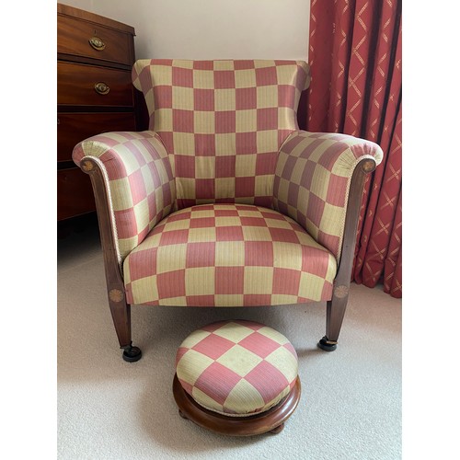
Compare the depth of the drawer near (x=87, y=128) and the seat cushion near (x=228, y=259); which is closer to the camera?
From the camera's viewpoint, the closer of the drawer near (x=87, y=128) and the seat cushion near (x=228, y=259) is the seat cushion.
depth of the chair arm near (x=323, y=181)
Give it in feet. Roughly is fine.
The estimated depth of the chair arm near (x=323, y=181) from the camera is 5 feet.
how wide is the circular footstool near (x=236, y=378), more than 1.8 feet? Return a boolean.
False
